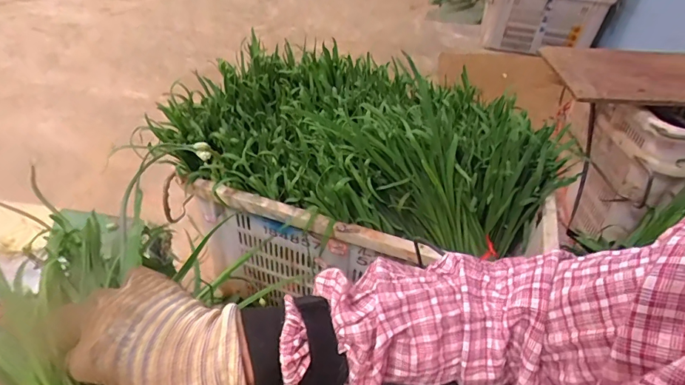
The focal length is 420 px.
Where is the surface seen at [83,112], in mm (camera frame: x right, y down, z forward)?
(-953, -296, 1533)

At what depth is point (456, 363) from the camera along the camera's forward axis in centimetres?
31.1

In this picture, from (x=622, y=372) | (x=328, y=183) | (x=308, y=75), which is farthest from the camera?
(x=308, y=75)

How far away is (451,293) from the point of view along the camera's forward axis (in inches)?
12.60

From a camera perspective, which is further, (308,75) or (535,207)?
(308,75)

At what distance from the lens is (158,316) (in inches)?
11.20

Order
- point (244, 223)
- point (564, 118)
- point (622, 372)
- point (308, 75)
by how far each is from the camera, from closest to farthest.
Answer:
point (622, 372) < point (244, 223) < point (308, 75) < point (564, 118)

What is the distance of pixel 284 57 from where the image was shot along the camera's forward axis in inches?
40.36

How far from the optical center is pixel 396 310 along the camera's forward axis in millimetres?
306

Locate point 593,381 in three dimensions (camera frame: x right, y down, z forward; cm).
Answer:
(15.2, 11.4, 25.1)

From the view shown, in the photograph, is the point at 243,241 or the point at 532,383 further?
the point at 243,241

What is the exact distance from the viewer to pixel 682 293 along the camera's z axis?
0.211 m

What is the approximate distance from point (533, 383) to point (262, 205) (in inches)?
19.49

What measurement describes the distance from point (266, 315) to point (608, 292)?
0.744 ft

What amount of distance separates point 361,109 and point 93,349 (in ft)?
2.112

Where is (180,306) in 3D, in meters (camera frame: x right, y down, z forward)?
(-0.116, 0.082, 0.297)

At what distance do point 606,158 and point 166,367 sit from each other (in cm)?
112.0

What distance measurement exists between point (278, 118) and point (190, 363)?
0.635 meters

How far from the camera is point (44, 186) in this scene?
1.236 m

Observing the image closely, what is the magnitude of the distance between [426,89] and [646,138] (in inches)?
19.27

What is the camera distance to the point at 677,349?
0.208 metres

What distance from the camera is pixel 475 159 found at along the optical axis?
77.5 cm

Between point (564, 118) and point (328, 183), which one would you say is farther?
point (564, 118)
